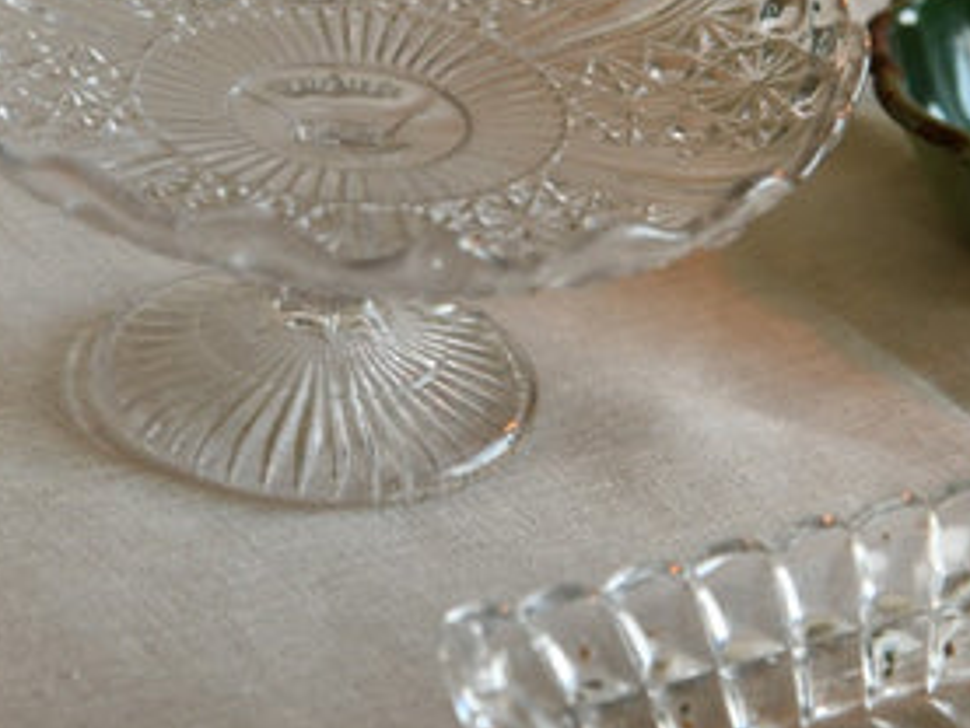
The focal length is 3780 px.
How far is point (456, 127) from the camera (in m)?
0.875
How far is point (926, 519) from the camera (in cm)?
77.2
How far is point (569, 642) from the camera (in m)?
0.750
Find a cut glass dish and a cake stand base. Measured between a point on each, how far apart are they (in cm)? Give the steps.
Cut glass dish: pixel (355, 92), depth ≈ 88.4 cm
Cake stand base: pixel (302, 393), depth ≈ 84.2 cm
Offset in the image plane ≈ 6.8 cm
Depth offset = 88.4 − 84.2 = 4.2 cm
Distance = √(offset in the image plane² + depth offset²) = √(6.8² + 4.2²) = 8.0 cm
